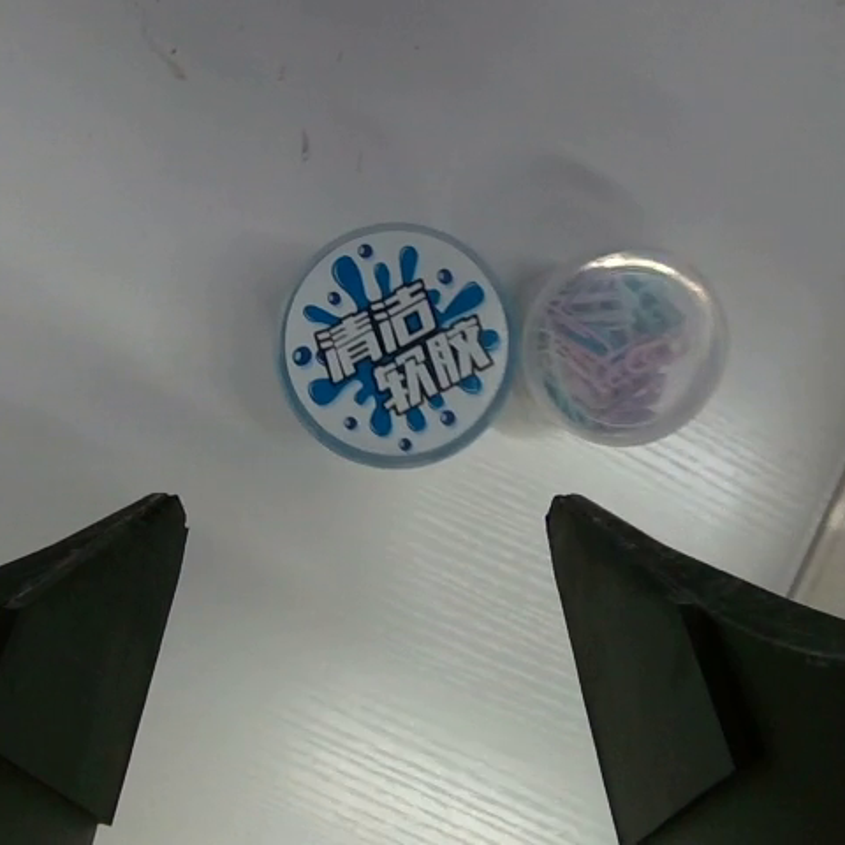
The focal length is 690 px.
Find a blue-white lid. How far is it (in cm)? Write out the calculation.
Pixel: (395, 344)
Edges: (380, 465), (414, 226)
Span in pixels = sqrt((414 - 380)^2 + (465 - 226)^2) = 241 px
True span: about 6.2 cm
Depth = focal length * true span / span in pixels = 690 * 6.2 / 241 = 17.8 cm
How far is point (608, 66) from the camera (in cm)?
24.4
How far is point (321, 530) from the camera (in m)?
0.249
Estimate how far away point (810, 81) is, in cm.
24.9
